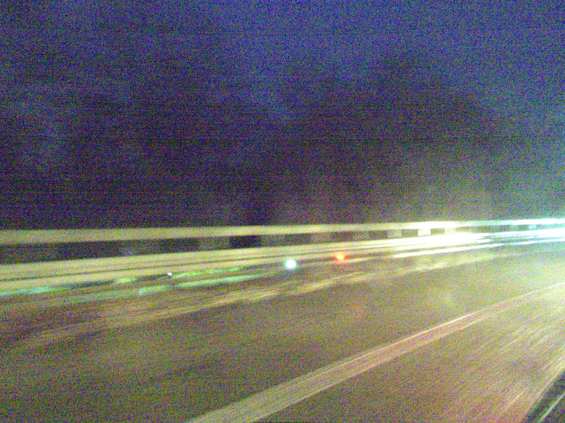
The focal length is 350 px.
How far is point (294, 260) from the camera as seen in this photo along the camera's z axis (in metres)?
7.45

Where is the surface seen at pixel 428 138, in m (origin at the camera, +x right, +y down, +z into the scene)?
(6.56, -3.16, 15.72)

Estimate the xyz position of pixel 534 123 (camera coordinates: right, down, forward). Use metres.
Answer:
(28.29, -9.54, 39.13)

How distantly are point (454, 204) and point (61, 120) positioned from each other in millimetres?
13223

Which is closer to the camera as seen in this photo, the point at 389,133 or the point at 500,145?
the point at 389,133

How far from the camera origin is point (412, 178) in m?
17.2

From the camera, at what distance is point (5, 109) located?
1260 centimetres

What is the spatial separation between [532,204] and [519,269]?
44037mm

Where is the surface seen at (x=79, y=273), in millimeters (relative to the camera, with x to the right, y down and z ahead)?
(-19608, 5759, 34056)

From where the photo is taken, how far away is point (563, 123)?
38971 mm

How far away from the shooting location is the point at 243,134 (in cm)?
2072

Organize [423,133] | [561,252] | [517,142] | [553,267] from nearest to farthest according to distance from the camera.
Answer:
[553,267] → [561,252] → [423,133] → [517,142]

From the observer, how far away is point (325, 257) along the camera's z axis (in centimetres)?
790

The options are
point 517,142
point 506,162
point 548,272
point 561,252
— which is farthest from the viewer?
point 506,162

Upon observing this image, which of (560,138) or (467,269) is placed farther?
(560,138)

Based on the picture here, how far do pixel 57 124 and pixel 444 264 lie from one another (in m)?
10.6

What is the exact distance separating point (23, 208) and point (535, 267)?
55217 millimetres

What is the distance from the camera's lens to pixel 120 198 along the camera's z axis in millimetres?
17538

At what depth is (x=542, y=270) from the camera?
8466 mm

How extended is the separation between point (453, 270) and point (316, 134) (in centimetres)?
967

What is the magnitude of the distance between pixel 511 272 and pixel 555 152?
133 ft

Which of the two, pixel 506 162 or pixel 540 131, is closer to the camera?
pixel 540 131

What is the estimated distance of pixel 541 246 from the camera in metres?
12.6
